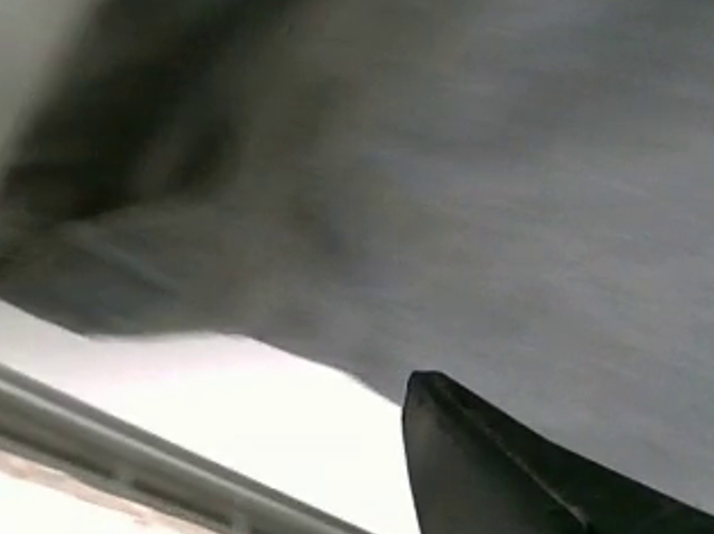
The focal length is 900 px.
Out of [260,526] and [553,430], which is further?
[260,526]

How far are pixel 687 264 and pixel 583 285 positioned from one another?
20 mm

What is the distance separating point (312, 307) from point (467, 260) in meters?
0.032

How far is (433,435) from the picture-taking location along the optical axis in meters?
0.132

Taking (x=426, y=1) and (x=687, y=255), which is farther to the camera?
(x=687, y=255)

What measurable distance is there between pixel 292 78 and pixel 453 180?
3.8 cm

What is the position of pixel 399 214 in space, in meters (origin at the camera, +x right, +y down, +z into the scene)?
(0.007, -0.009, 0.165)

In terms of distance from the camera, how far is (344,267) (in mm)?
175

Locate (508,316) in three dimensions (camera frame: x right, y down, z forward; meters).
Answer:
(0.031, 0.011, 0.196)

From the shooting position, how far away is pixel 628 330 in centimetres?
20.6

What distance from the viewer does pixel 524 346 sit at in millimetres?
206

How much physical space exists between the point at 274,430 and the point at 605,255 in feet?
0.299

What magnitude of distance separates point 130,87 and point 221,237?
0.127ft

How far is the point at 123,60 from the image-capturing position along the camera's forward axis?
129 mm

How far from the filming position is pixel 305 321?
188 millimetres

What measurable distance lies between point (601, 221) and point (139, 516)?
0.153 meters

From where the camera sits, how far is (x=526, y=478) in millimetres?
98

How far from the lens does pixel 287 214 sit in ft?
0.527

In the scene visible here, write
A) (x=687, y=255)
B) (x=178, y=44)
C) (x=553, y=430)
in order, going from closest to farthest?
(x=178, y=44) → (x=687, y=255) → (x=553, y=430)

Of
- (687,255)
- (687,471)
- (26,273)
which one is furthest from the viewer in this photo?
(687,471)

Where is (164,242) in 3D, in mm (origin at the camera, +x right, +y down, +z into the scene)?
(-35, -5, 162)

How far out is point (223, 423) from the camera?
22.0 cm

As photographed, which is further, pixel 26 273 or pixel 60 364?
pixel 60 364
